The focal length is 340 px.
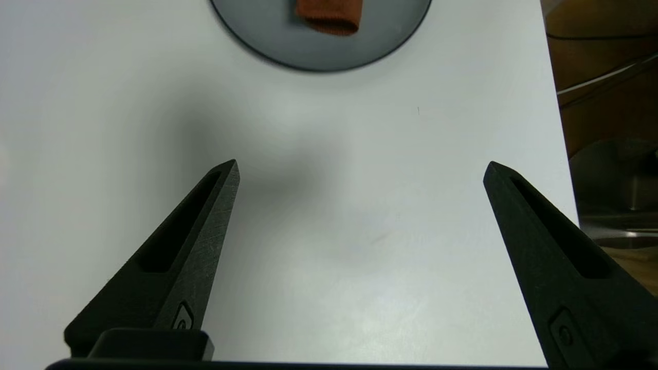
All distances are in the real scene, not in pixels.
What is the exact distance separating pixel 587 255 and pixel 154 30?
0.392 metres

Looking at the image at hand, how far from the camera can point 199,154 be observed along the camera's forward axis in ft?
1.036

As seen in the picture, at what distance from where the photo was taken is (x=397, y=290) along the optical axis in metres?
0.307

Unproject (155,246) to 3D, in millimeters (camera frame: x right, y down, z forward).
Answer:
(-46, 15, 87)

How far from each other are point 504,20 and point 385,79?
165 mm

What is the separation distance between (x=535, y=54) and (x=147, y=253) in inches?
17.29

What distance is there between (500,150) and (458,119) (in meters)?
0.054

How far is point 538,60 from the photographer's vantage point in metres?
0.377

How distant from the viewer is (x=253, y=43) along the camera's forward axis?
1.106 feet

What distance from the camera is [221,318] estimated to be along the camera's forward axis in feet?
0.938

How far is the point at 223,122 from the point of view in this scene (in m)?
0.324

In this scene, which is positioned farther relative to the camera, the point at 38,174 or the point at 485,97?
the point at 485,97

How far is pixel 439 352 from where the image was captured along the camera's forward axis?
0.976 feet

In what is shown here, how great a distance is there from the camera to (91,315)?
67 millimetres

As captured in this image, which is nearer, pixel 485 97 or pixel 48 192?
pixel 48 192

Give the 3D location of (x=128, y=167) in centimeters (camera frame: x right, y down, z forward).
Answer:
(-18.7, -2.0, 30.6)

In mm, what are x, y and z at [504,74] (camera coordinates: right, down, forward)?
(191, -127, 368)

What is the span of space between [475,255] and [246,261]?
217 mm

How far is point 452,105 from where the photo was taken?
1.162 ft

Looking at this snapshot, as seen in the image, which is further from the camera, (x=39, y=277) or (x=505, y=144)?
(x=505, y=144)

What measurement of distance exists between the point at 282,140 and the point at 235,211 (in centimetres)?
8.2
